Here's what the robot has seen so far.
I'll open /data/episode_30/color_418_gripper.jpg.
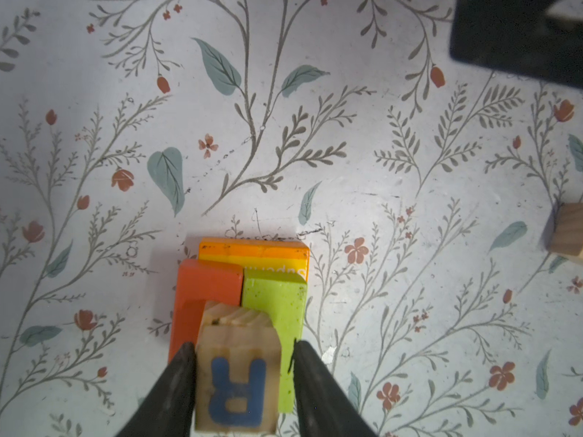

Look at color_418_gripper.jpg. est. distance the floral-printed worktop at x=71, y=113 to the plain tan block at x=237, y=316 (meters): 0.130
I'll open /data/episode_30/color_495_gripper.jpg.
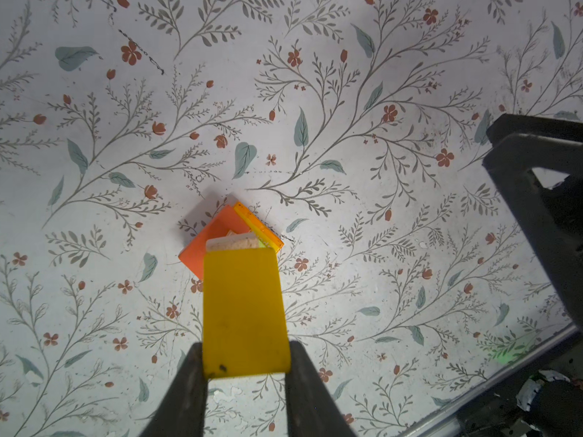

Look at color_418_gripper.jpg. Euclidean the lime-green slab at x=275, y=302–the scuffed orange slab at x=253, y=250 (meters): 0.027
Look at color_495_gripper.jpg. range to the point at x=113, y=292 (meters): 0.206
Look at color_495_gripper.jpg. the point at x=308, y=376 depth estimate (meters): 0.074
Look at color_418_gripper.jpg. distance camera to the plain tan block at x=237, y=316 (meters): 0.101
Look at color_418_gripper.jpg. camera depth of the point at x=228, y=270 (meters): 0.109
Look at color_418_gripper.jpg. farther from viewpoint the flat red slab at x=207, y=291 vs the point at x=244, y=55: point at x=244, y=55
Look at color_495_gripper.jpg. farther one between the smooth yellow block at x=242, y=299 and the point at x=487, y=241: point at x=487, y=241
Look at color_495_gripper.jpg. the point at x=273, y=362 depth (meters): 0.080
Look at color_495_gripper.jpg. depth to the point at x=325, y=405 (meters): 0.065
